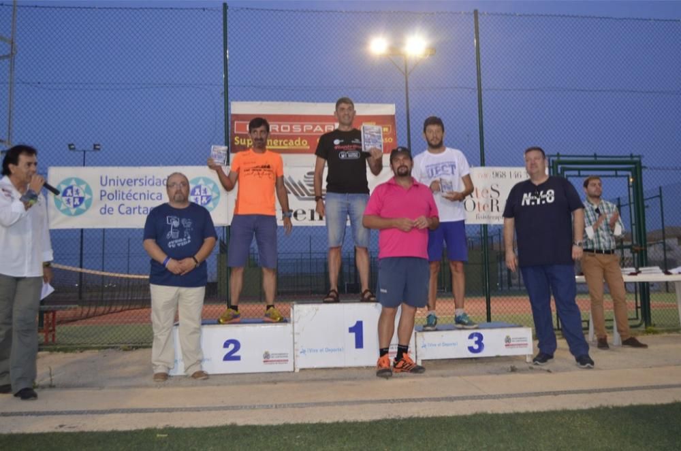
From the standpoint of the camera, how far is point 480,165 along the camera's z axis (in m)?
7.48

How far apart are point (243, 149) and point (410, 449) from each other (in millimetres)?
5221

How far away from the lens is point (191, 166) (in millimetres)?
7020

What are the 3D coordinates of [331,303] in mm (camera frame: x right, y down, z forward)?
(-91, 828, 5723)

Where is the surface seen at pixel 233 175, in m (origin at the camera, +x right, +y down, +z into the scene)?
(-1.18, -0.56, 5.92)

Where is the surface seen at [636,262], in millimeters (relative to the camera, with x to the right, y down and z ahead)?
(4396, 556, 7969)

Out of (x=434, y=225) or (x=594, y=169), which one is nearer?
(x=434, y=225)

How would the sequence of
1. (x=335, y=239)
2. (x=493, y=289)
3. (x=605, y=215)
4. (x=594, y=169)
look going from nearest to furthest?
(x=335, y=239) → (x=605, y=215) → (x=594, y=169) → (x=493, y=289)

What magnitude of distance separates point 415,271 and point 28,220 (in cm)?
357

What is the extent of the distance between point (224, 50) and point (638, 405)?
6.23 metres

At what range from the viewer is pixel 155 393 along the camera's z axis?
4.70m

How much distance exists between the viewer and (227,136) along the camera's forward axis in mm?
6953

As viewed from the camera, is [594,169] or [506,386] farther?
[594,169]

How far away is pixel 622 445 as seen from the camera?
10.0 feet

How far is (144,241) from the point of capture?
5137 mm

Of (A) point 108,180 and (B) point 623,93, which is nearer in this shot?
(A) point 108,180

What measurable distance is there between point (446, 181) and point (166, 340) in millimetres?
3279

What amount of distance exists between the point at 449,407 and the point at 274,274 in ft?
8.57

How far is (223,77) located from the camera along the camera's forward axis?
23.6 feet

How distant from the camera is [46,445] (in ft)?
10.5

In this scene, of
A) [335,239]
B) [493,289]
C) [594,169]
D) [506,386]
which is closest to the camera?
[506,386]

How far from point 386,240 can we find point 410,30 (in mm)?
5516

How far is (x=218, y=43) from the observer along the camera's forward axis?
7355 millimetres
